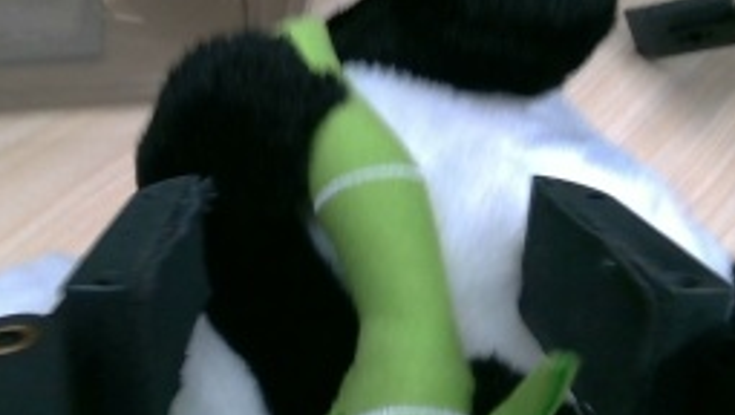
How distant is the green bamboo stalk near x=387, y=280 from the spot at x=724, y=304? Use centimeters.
About 4.0 cm, straight-line.
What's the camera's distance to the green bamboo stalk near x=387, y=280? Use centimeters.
Its depth is about 9.0 cm.
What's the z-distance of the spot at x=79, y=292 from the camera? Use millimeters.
Maybe 68 mm.
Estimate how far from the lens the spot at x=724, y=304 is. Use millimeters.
I'd estimate 72 mm.
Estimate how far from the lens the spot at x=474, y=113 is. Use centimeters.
Estimated at 12.4 cm.
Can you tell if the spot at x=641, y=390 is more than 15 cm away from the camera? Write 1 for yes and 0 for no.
0
